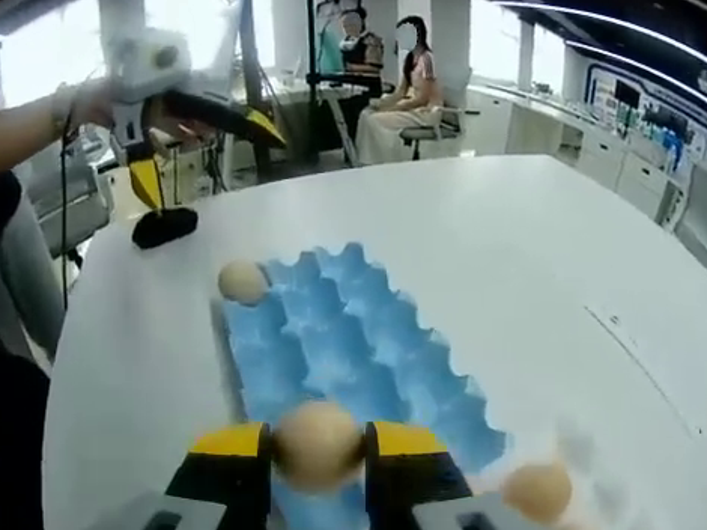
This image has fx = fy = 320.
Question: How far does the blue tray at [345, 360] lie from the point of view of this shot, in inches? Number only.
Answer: 8.6

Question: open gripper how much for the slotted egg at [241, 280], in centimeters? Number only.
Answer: 4.3

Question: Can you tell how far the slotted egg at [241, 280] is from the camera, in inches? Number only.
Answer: 10.2

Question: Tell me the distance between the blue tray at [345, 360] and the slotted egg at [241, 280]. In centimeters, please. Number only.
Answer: 10.9

